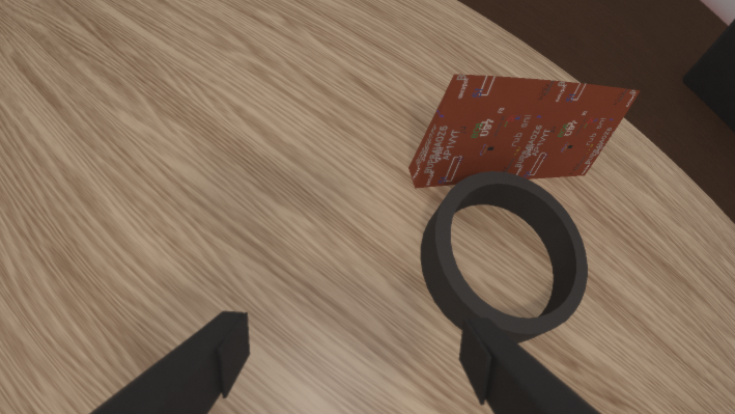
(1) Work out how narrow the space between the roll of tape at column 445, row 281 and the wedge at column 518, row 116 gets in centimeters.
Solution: 0.7
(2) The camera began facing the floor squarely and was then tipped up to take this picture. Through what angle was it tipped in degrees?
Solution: 31
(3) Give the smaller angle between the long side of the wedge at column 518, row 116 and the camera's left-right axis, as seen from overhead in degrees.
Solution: 13
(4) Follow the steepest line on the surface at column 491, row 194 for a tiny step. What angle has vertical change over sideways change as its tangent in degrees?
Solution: 90
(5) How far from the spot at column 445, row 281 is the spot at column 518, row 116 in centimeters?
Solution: 9.8
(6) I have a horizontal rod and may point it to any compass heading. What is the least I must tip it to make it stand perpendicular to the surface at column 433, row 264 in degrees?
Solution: 0
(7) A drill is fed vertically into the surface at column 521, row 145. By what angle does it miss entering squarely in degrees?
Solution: 80
